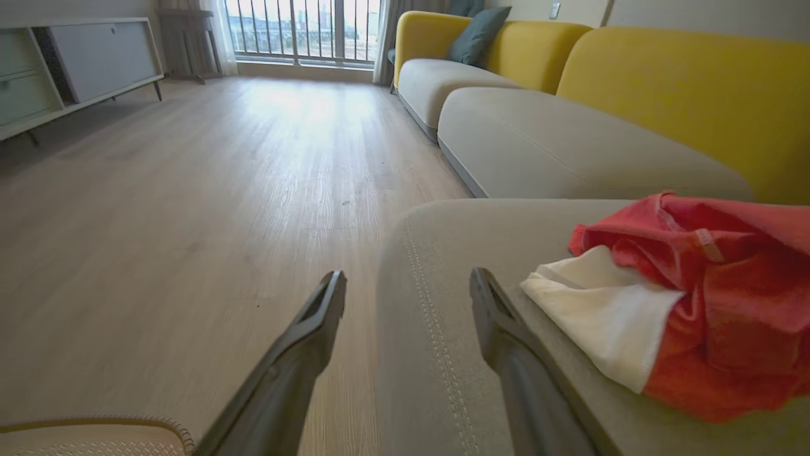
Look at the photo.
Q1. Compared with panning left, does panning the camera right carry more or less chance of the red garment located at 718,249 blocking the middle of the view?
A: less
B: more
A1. B

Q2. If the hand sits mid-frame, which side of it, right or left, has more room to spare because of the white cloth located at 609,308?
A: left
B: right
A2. A

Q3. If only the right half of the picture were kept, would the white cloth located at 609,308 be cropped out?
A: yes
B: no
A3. B

